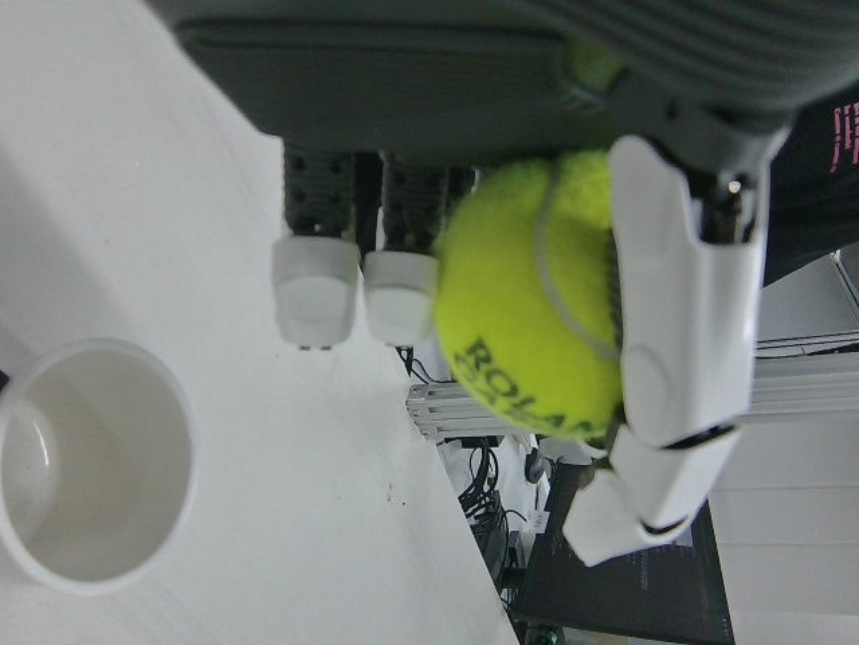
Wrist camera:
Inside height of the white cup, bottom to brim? 8.0 cm.
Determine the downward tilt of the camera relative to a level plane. 22 degrees.
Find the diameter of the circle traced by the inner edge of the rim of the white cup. 8.3 cm.
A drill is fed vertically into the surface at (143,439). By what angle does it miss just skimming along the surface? 1 degree.
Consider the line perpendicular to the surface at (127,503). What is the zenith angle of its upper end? 90 degrees.
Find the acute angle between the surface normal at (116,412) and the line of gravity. 88 degrees.
